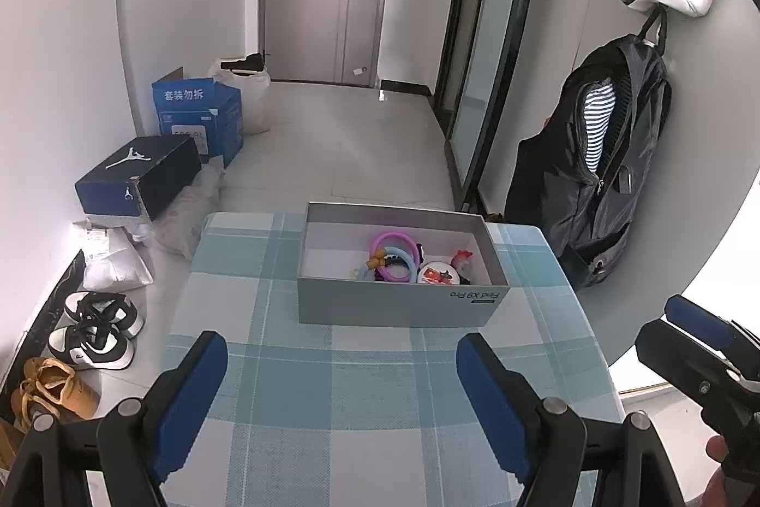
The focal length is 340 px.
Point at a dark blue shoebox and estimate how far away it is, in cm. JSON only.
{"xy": [139, 177], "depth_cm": 72.7}
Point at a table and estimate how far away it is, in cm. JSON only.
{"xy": [368, 453], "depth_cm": 21.6}
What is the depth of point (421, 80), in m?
2.095
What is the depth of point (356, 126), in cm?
162.8
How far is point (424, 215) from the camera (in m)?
0.327
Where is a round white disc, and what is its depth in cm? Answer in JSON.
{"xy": [439, 273], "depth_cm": 32.0}
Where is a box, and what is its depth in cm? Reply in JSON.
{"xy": [398, 302], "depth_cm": 27.1}
